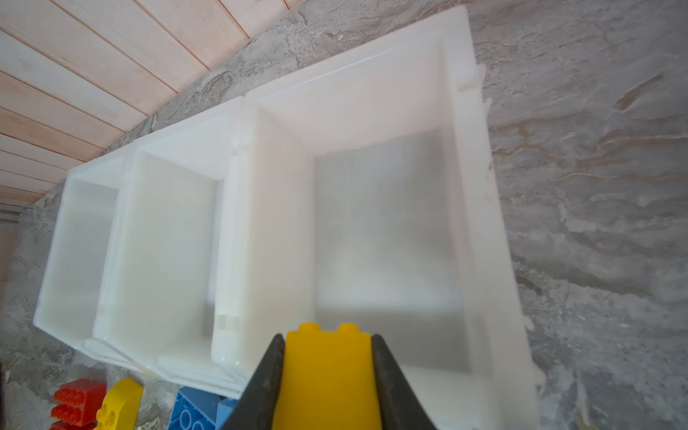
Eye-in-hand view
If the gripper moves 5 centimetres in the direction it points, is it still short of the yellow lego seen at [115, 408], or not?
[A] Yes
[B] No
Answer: A
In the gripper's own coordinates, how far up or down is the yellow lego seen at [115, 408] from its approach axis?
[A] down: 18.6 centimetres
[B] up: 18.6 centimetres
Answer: A
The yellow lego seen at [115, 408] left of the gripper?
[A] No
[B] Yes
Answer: B
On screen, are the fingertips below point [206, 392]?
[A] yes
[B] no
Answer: B
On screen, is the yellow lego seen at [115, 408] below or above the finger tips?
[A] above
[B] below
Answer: B
